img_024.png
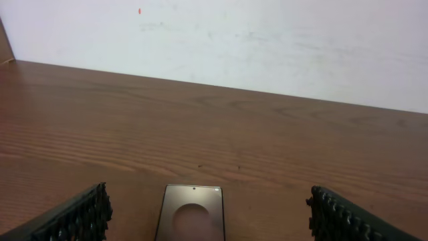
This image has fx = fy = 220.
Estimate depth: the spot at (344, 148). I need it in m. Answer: The spot at (344, 148) sits 0.436 metres from the camera.
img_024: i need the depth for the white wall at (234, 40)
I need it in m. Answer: The distance from the camera to the white wall at (234, 40) is 0.559 metres.
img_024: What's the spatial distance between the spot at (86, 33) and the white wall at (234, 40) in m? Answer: The spot at (86, 33) and the white wall at (234, 40) are 0.382 metres apart.
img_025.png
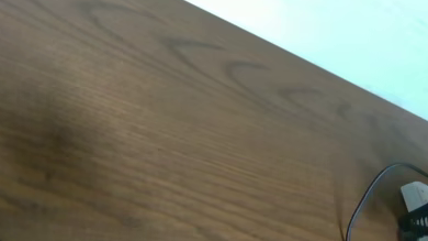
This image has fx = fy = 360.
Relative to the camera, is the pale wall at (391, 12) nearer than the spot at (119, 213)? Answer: No
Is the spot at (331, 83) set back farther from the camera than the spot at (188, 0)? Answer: Yes
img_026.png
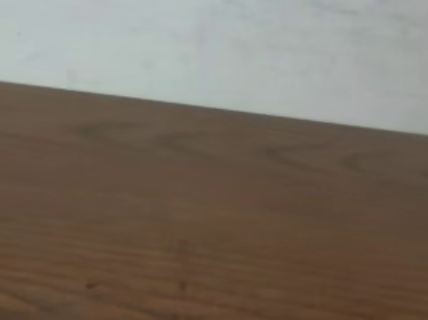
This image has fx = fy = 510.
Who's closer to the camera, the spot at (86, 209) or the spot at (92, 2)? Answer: From the camera's viewpoint, the closer of the spot at (86, 209) and the spot at (92, 2) is the spot at (86, 209).
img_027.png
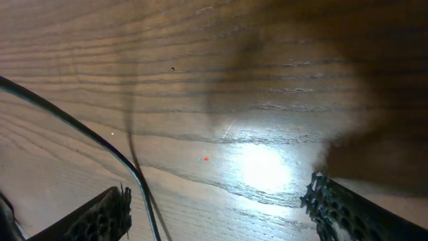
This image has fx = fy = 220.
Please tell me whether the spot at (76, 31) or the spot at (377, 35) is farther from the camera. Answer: For the spot at (76, 31) versus the spot at (377, 35), the deeper object is the spot at (76, 31).
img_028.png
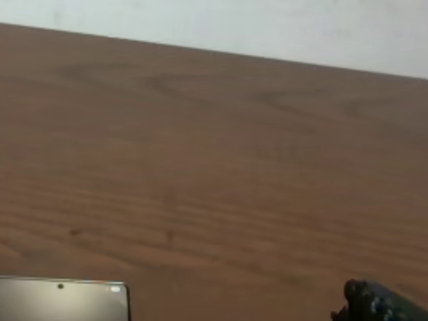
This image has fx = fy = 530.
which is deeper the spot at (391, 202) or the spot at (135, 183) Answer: Ranking the spot at (391, 202) and the spot at (135, 183) by depth, the farther comes out as the spot at (391, 202).
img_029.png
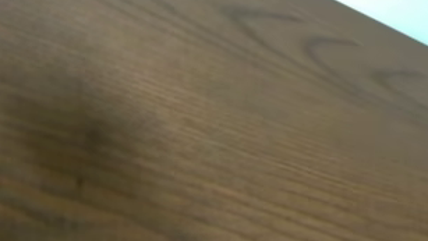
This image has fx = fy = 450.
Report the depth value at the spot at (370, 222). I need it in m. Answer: The depth of the spot at (370, 222) is 0.416 metres.
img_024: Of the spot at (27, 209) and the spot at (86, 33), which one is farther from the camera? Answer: Depth comparison of the spot at (86, 33) and the spot at (27, 209): the farther is the spot at (86, 33).
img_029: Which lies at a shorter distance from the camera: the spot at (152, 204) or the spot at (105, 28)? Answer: Measured from the camera, the closer of the spot at (152, 204) and the spot at (105, 28) is the spot at (152, 204).
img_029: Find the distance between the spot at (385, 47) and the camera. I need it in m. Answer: Relative to the camera, the spot at (385, 47) sits at a depth of 0.583 metres.
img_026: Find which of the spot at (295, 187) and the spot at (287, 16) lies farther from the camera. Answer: Between the spot at (295, 187) and the spot at (287, 16), the one lying at greater depth is the spot at (287, 16).
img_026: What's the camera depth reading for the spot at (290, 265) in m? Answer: The photo places the spot at (290, 265) at a depth of 0.398 metres.
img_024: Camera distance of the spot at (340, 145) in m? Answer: The distance from the camera to the spot at (340, 145) is 0.447 metres.
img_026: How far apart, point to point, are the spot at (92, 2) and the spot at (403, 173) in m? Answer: Measured point to point, the spot at (92, 2) and the spot at (403, 173) are 0.398 metres apart.
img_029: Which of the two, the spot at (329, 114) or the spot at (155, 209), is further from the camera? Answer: When the spot at (329, 114) and the spot at (155, 209) are compared by camera distance, the farther is the spot at (329, 114).
